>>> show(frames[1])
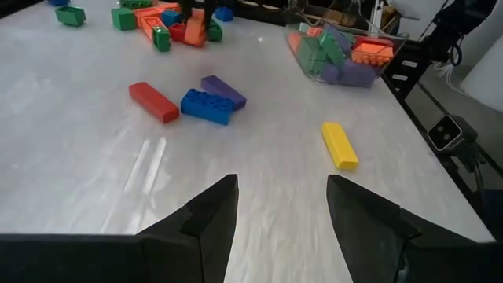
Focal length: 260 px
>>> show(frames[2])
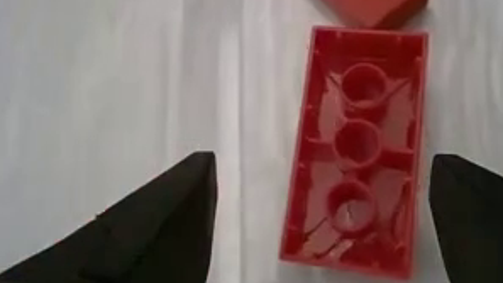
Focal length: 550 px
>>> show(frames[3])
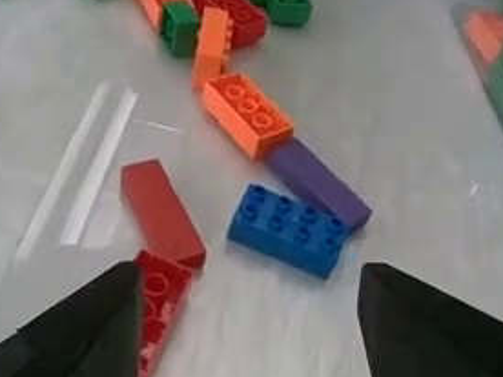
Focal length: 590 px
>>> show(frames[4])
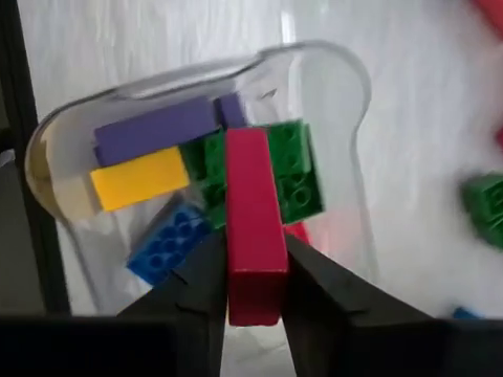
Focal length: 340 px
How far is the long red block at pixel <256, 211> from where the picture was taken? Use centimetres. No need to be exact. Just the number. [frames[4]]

9

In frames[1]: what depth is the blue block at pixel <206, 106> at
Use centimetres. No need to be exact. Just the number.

33

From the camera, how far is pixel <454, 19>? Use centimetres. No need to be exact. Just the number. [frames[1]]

65

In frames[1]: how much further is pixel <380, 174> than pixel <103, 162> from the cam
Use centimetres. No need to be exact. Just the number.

7

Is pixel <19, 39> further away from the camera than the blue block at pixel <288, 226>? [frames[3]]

yes

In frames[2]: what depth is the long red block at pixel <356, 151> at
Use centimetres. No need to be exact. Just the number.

15

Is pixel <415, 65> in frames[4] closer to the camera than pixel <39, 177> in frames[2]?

no

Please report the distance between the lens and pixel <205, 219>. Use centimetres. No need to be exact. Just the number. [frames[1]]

7

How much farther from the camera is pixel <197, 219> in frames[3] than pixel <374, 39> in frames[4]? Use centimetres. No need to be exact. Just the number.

7

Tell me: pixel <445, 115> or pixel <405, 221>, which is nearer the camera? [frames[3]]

pixel <405, 221>

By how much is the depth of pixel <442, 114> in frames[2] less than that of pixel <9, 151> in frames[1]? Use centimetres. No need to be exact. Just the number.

9

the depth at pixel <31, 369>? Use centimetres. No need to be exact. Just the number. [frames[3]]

7

